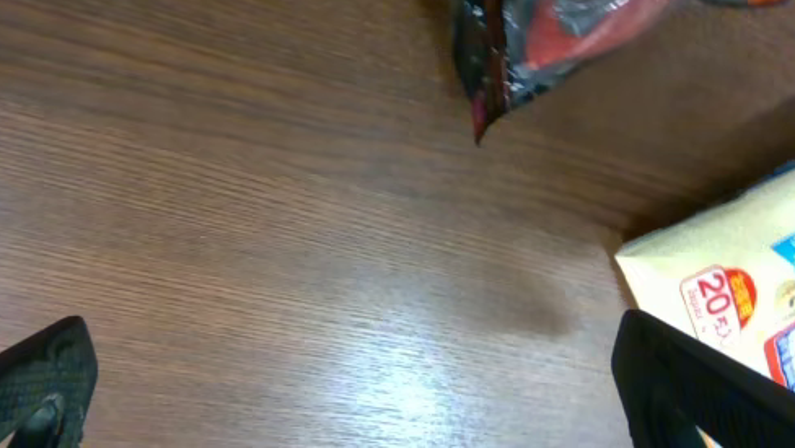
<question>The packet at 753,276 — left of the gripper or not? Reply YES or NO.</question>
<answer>NO</answer>
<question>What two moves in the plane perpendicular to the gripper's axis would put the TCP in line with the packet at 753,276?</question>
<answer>Move the gripper 18 cm right and 8 cm down.</answer>
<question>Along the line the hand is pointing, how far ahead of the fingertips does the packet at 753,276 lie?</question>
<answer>12 cm in the pointing direction.</answer>
